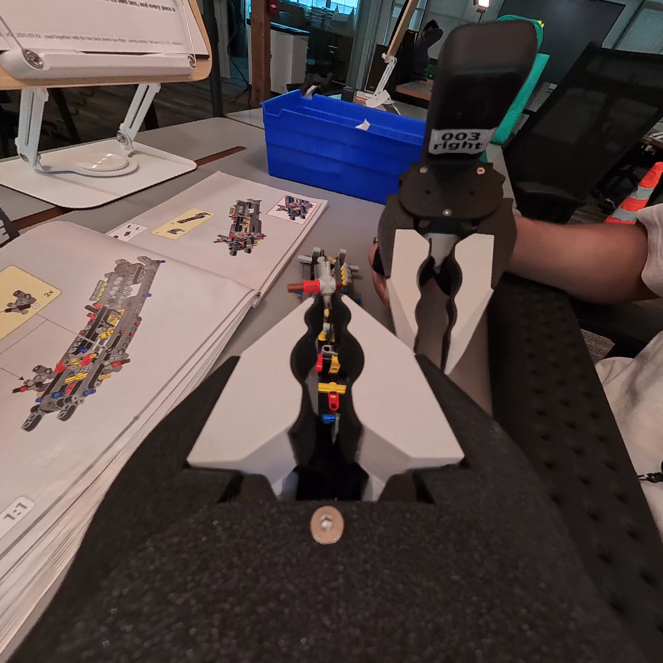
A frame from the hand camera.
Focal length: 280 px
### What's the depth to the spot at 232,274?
0.294 meters

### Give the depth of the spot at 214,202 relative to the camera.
0.396 meters

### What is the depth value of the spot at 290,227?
0.384 meters

